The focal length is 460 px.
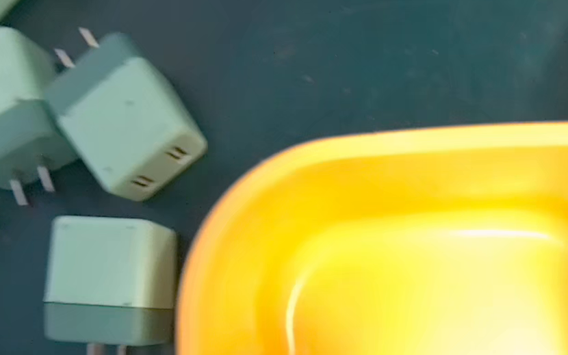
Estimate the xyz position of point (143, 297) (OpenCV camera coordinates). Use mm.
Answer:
(-51, 43, 180)

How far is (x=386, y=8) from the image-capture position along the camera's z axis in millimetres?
205

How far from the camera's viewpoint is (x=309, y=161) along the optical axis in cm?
13.6

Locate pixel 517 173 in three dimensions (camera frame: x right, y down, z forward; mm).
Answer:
(72, -2, 135)

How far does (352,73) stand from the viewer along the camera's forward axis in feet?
0.666

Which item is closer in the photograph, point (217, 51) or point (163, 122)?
point (163, 122)

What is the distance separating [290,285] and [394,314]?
1.71 inches

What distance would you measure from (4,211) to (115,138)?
0.074 metres

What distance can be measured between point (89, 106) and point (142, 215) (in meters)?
0.043

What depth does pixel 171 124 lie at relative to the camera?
192mm

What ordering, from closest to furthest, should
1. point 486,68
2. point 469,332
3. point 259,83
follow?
point 469,332
point 486,68
point 259,83

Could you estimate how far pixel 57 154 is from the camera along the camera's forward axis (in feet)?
0.715

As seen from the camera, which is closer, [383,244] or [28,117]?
[383,244]

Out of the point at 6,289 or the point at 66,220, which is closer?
the point at 66,220

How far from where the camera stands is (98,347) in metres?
0.207

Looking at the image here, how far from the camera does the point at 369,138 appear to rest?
0.132 meters

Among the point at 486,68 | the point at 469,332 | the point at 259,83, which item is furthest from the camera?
the point at 259,83

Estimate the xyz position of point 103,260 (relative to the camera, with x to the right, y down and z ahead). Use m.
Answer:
(-0.066, 0.031, 0.186)

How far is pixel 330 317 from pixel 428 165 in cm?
7.5

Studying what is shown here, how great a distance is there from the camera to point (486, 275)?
168 millimetres

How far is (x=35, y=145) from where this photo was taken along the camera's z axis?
208 millimetres

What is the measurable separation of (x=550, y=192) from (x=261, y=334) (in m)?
0.115

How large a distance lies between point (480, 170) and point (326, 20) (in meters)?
0.102
